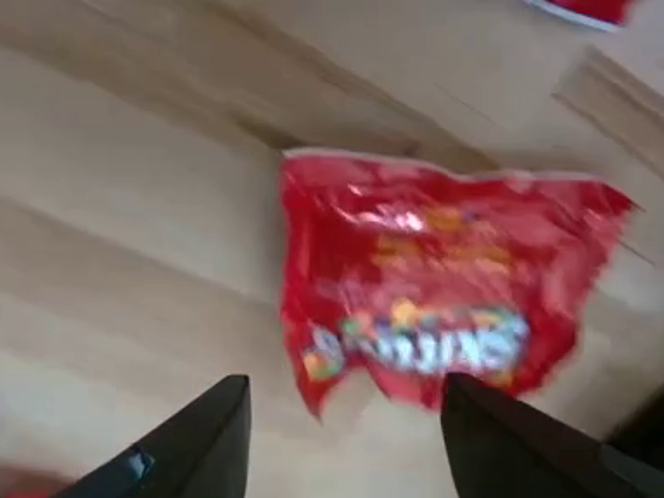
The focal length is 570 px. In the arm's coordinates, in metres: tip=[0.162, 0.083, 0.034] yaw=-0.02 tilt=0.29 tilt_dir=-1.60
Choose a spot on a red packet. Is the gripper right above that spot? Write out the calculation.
Red packet: at (445, 261)
Where the gripper would land: (353, 307)
Error right in the image: about 0.021 m
Error up in the image: about 0.011 m
Image right, in the arm's axes = (cos(yaw), sin(yaw)) = (cos(-0.02), sin(-0.02)) = (1.000, -0.020)
Image up, in the arm's axes = (-sin(yaw), cos(yaw)) = (0.020, 1.000)
Move = error right * image right + error up * image up = 0.021 * (1.000, -0.020) + 0.011 * (0.020, 1.000) = (0.021, 0.011) m
Target = tip + move = (0.162, 0.083) + (0.021, 0.011) = (0.183, 0.094) m
Distance to move = sqrt(0.021^2 + 0.011^2) = 0.024 m
Lined up (within 0.02 m)? 0.024 >= 0.02, so no
